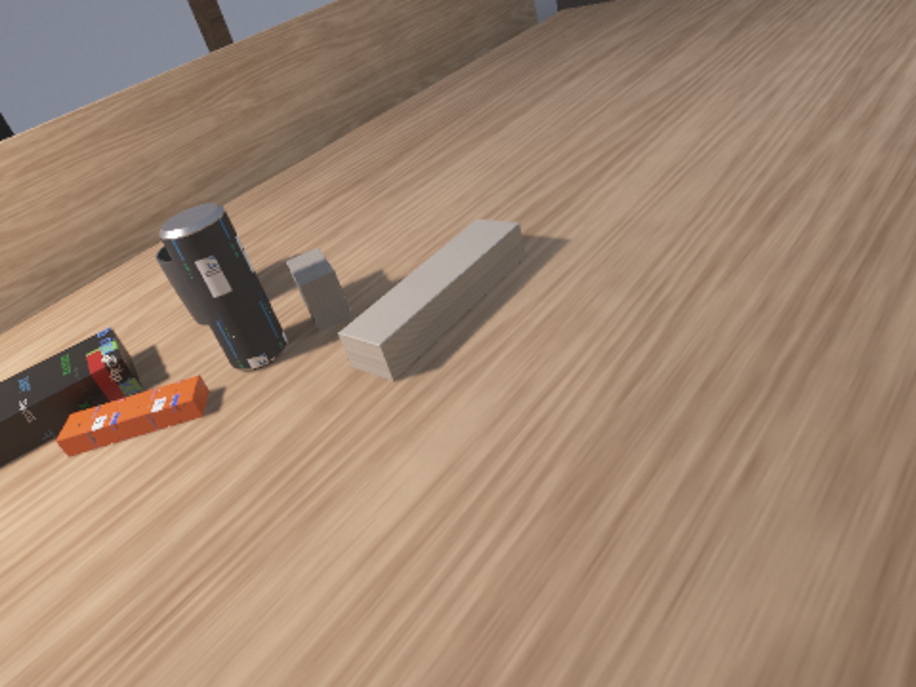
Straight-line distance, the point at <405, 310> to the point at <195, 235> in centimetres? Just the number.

16.3

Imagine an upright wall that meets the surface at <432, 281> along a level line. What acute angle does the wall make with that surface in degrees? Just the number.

89

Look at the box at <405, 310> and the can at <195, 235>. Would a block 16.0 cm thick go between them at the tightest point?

no

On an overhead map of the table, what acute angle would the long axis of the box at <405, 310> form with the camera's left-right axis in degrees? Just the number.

53

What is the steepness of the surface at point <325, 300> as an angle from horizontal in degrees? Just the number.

90

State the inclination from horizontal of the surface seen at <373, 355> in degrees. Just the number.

89

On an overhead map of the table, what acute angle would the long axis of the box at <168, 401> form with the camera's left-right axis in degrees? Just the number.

10

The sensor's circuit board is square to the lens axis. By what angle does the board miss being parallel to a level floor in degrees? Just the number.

56

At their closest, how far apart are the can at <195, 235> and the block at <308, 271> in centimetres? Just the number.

2.8

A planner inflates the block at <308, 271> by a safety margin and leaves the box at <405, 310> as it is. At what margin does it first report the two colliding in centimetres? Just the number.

5.6

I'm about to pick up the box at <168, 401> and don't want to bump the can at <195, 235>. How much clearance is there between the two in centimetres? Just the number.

2.8

